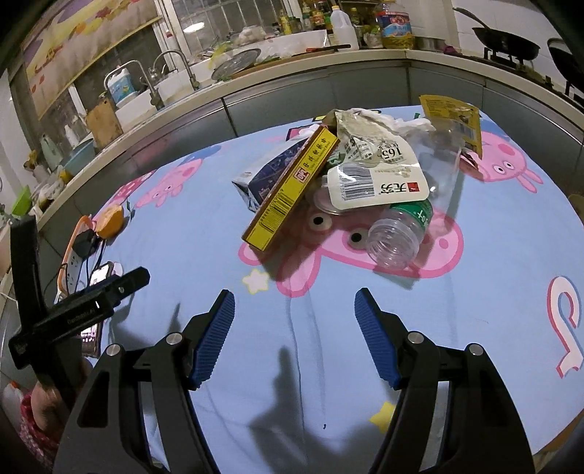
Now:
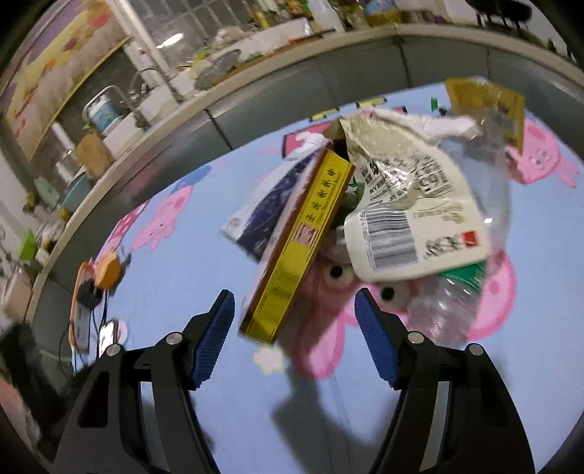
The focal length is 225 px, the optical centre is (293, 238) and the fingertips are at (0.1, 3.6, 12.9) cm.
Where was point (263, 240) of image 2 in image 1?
[267, 188]
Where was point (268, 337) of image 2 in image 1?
[262, 247]
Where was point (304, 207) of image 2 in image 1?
[303, 158]
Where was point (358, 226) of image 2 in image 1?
[336, 172]
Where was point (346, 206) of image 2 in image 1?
[330, 164]
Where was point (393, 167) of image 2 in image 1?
[365, 142]
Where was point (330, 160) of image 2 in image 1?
[324, 133]
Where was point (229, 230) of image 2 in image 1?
[241, 179]
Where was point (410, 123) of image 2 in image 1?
[384, 120]
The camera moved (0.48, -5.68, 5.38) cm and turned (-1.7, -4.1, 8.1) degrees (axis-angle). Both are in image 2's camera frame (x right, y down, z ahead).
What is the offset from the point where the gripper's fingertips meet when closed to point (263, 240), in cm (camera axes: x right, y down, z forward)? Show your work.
Match in image 1: (267, 188)
Lens distortion: small
Without the rotation = (267, 188) rotated by (1.7, 4.1, -8.1) degrees = (276, 184)
Disparity in y = 184 - 240 = -56 px
Pixels from centre = 184 - 238 = -54 px
Depth = (focal length · move down - pixels from centre · move ahead) / disparity = (225 · (-5.68) - (-54) · 5.38) / (-56) = (-1278 - (-290.52)) / (-56) = -987.48 / (-56) = 17.6 cm
Right of the camera = (x - centre x) · depth / focal length = (263 - 293) · 17.6 / 225 = -2.3 cm
Down from the camera = (y - centre y) · depth / focal length = (240 - 238) · 17.6 / 225 = 0.2 cm
Offset = (right, down, depth) - fingertips = (-2.3, 0.2, 17.6) - (0.1, 3.6, 12.9) = (-2.4, -3.4, 4.7) cm
Between the fingers? no
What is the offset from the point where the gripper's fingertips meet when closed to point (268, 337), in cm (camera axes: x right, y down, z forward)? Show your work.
Match in image 1: (262, 247)
Lens distortion: too large to triangulate
Estimated depth ≈ 12.5 cm
Right of the camera ≈ -1.5 cm
Down from the camera ≈ 6.0 cm
Offset = (right, down, depth) - fingertips = (-1.5, 6.0, 12.5) - (0.1, 3.6, 12.9) = (-1.6, 2.4, -0.4) cm
Between the fingers? no
